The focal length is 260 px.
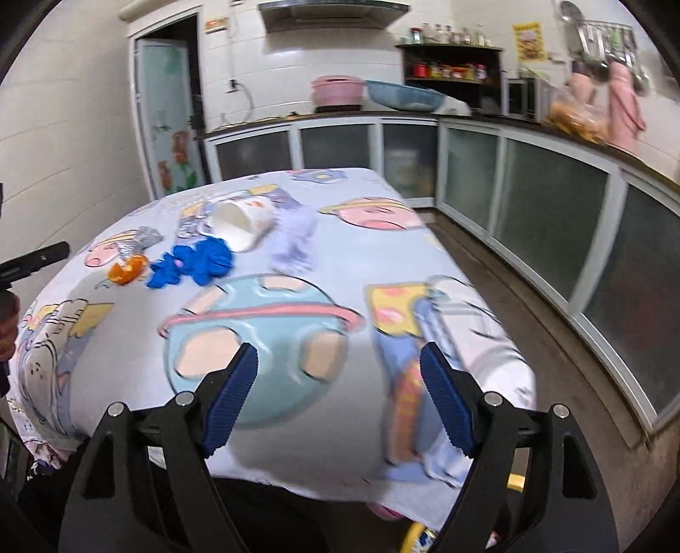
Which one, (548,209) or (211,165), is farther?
(211,165)

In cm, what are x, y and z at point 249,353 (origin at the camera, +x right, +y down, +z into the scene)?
(-3.9, 3.3, 10.5)

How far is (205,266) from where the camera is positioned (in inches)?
10.88

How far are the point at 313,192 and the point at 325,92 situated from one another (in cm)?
130.8

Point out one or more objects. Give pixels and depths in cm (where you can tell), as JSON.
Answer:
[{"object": "cup", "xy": [239, 223], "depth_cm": 32.8}, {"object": "blue glove", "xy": [194, 262], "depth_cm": 28.2}, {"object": "orange wrapper", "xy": [126, 267], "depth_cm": 29.2}, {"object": "purple mesh", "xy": [293, 242]}]

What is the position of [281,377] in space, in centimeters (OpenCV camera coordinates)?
(-4.2, 7.2, 17.3)

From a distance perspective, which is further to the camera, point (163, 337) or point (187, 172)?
point (187, 172)

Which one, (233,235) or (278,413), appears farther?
(233,235)

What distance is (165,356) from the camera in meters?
0.182

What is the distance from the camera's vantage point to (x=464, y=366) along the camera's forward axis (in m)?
0.178

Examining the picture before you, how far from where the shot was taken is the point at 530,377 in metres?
0.178

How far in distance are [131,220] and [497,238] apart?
1.438 m

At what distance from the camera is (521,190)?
853 millimetres

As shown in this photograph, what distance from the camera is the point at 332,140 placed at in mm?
1311

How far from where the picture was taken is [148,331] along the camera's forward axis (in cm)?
20.7

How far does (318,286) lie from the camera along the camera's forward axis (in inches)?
10.34

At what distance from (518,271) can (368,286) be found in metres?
1.007

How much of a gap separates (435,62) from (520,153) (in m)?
1.332
